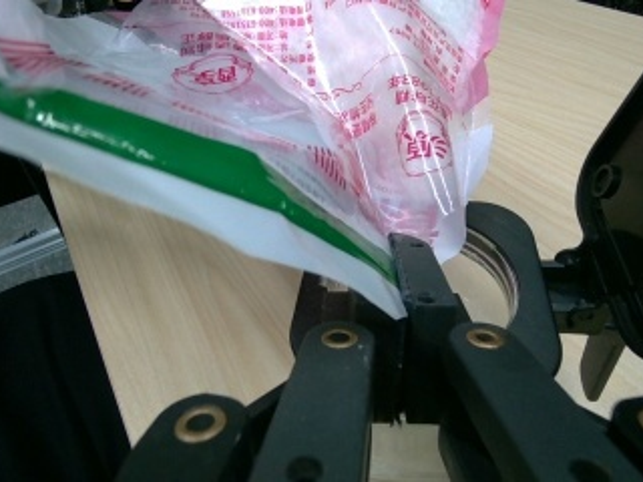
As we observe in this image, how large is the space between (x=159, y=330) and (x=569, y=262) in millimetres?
196

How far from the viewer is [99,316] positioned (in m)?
0.246

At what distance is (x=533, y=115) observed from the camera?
340mm

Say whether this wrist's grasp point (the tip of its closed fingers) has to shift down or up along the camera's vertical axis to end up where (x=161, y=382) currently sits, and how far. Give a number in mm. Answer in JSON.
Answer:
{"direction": "down", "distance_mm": 61}

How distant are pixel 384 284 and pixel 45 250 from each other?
1.418 metres

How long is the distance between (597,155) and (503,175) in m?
0.167

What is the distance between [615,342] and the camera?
0.129 meters

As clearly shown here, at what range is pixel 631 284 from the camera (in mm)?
106

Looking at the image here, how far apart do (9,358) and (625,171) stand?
1.259 feet

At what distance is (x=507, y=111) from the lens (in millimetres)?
347

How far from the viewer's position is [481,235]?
0.138 metres

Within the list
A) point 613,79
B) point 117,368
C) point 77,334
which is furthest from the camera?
point 613,79

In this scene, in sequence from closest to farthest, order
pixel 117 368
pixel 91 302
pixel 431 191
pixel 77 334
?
1. pixel 431 191
2. pixel 117 368
3. pixel 91 302
4. pixel 77 334

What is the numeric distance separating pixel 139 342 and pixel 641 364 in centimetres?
24.2

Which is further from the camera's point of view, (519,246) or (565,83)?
(565,83)

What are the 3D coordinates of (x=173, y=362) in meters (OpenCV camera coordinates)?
(-0.072, 0.060, 0.219)

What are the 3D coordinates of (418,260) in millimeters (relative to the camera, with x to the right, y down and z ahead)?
(21, 4, 94)

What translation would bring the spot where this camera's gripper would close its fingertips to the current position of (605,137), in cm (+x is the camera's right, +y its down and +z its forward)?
(7.0, -3.7, 1.3)

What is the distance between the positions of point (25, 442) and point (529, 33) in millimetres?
563

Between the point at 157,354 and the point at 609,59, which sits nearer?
the point at 157,354

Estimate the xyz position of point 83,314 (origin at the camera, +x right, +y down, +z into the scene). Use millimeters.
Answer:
(-182, 56, 345)

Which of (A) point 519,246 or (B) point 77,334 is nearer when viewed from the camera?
(A) point 519,246

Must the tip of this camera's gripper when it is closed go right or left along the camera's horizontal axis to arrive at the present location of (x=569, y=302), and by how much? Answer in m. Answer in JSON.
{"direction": "right", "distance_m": 0.056}

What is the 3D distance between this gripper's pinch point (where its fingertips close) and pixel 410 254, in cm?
1.5

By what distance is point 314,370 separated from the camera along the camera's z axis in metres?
0.065

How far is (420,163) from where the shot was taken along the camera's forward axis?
12.0 centimetres

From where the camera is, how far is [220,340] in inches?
8.86
